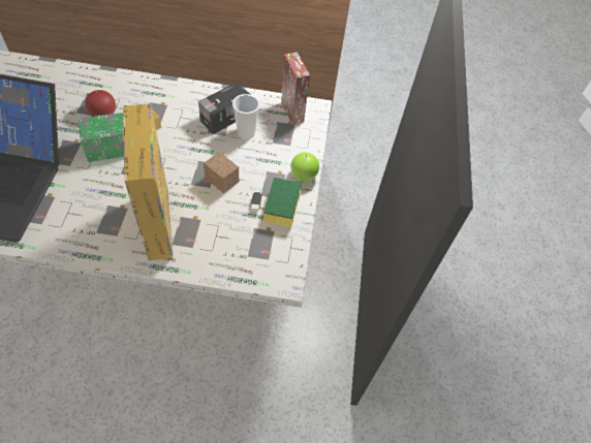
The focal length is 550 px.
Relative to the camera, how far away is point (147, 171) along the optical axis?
984mm

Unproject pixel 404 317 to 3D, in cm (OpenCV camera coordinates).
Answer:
(22.8, 20.1, 114.6)

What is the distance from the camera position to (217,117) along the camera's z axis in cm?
138.4

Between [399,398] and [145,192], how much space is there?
1.112 m

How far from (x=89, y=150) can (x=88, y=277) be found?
2.302 feet

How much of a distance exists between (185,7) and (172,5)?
0.043 metres

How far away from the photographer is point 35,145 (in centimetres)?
129.7

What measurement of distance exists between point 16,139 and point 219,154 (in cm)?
47.8

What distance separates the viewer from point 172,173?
1343 millimetres

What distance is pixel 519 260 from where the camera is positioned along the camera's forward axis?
203.4 cm

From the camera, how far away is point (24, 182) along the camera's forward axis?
4.207 ft

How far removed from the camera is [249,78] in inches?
75.60

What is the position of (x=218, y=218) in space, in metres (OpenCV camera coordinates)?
(-0.179, -0.007, 1.280)

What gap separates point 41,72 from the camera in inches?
59.22
